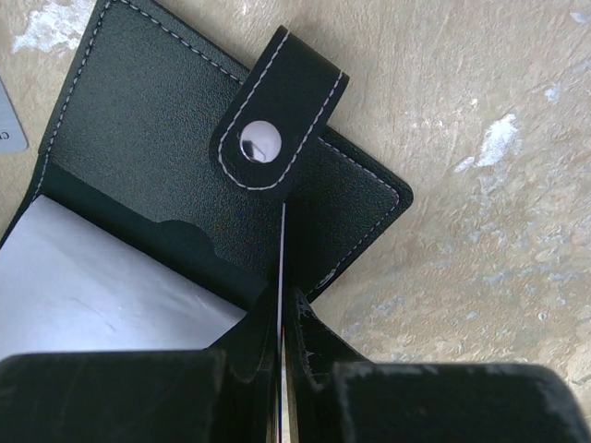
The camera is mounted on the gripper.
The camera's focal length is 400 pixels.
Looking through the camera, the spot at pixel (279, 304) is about 4.7 inches away.
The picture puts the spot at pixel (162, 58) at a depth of 4.4 inches.
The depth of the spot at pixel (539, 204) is 5.2 inches.
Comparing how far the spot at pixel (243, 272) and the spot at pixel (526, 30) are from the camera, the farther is the spot at pixel (243, 272).
